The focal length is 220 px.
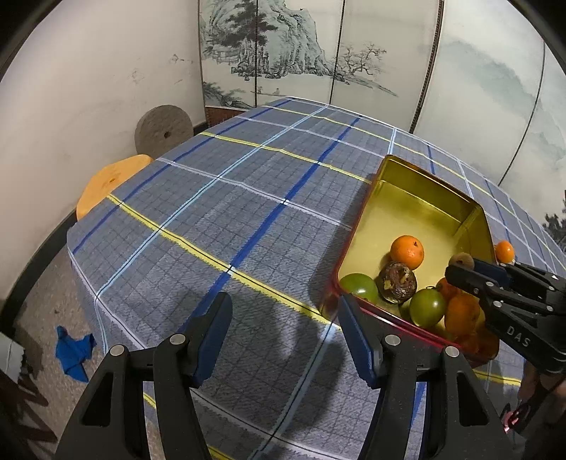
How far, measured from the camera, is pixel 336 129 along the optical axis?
0.419 metres

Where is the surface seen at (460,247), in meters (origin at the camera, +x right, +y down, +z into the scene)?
(0.247, 0.012, 0.229)

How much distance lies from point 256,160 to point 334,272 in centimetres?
23.7

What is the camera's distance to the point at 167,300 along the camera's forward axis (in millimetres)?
170

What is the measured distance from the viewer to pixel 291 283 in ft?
0.625

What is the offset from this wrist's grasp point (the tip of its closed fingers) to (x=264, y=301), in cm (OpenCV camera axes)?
(-1.6, 1.8, 4.8)

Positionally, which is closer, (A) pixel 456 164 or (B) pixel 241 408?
(B) pixel 241 408

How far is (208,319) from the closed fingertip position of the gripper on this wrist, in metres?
0.055

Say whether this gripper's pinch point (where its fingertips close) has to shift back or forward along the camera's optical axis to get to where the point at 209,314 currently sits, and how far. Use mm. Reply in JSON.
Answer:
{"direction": "back", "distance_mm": 42}

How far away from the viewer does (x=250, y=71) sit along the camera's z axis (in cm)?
104.0

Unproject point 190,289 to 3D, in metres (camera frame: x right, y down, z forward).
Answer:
(-0.083, 0.045, 0.179)

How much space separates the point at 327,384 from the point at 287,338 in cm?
5.0

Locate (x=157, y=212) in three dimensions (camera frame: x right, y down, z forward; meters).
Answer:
(-0.156, -0.034, 0.237)

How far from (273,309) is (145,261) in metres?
0.141

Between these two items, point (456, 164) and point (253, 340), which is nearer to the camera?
point (253, 340)

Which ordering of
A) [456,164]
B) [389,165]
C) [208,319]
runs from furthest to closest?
[456,164] → [389,165] → [208,319]

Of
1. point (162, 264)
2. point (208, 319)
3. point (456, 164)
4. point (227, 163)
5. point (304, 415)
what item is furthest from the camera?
point (456, 164)

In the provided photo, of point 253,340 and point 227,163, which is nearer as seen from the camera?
point 253,340

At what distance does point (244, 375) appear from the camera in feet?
0.449

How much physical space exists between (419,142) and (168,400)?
0.642m

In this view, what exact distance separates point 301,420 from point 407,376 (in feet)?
0.359

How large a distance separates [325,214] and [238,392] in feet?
0.664

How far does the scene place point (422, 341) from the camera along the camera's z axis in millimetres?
120

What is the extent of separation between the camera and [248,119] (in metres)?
0.427

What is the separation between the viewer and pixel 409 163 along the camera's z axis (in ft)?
0.844

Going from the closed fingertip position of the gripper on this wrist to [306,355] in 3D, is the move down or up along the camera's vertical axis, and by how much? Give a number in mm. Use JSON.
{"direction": "down", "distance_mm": 55}

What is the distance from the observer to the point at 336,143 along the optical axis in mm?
373
